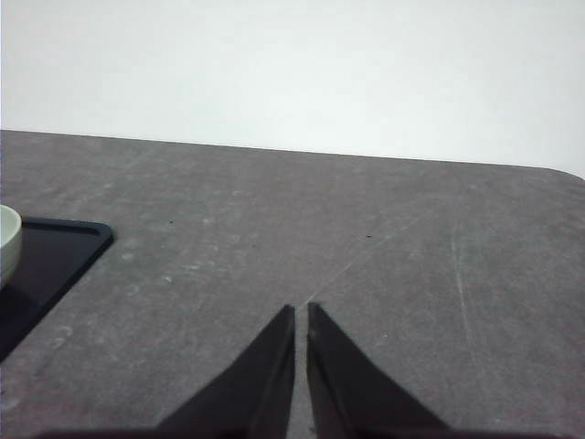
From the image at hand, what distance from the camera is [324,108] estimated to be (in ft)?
2.278

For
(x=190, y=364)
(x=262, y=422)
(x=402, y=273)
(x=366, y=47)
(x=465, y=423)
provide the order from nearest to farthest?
(x=262, y=422) → (x=465, y=423) → (x=190, y=364) → (x=402, y=273) → (x=366, y=47)

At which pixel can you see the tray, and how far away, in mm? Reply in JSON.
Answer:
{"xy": [55, 251], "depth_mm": 395}

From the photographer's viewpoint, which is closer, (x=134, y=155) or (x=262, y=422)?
(x=262, y=422)

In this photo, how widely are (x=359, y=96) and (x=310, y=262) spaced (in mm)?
373

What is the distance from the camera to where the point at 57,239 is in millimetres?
415

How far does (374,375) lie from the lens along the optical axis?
8.3cm

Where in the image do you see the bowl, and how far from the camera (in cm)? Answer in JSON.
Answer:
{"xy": [7, 241], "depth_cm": 29.9}

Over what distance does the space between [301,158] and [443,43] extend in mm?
284

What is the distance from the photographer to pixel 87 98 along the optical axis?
701 millimetres

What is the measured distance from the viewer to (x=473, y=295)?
0.383 m

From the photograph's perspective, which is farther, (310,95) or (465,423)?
(310,95)

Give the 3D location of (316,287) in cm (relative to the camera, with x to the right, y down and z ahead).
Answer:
(1.5, 6.4, 38.0)

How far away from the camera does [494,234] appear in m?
0.494

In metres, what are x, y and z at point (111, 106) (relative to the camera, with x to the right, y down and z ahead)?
(-0.321, -0.190, 0.705)

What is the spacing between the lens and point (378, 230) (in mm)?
488

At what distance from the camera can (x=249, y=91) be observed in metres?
0.685

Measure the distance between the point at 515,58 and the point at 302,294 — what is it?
53.8 cm

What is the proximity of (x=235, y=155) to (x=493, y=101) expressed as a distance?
432mm
